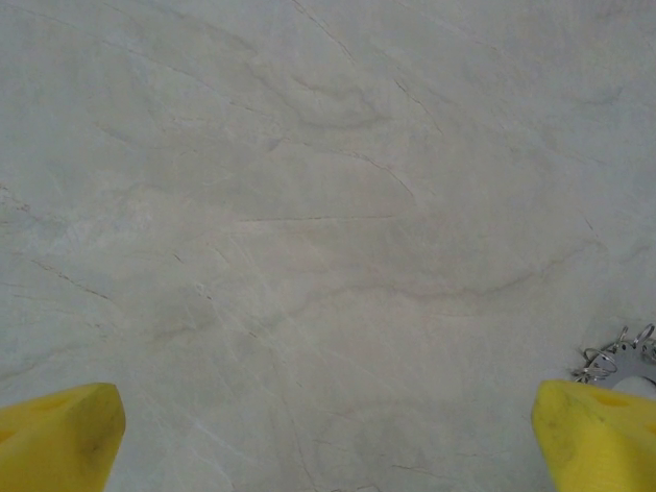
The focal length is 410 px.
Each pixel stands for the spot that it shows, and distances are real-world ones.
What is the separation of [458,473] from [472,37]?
0.314 metres

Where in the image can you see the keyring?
(622, 364)

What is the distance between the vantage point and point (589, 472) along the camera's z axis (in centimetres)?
7.6

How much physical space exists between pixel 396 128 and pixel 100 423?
0.248 meters

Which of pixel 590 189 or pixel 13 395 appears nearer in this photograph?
pixel 13 395

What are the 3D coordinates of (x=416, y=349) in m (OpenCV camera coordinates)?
(0.057, 0.067, 0.262)

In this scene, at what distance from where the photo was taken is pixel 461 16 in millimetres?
315

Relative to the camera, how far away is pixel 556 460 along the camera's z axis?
87 millimetres

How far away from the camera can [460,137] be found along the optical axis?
0.978 feet

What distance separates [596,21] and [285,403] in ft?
1.366

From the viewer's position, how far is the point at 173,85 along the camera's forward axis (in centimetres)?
23.5

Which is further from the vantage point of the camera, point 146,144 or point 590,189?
point 590,189

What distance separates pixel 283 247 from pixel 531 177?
204mm

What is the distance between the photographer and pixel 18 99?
0.208 metres

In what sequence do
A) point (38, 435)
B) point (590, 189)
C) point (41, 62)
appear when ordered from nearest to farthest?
point (38, 435)
point (41, 62)
point (590, 189)

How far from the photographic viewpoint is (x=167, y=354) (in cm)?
21.4

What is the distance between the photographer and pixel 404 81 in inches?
11.36

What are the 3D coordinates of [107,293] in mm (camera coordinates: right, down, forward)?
(-114, 25, 209)
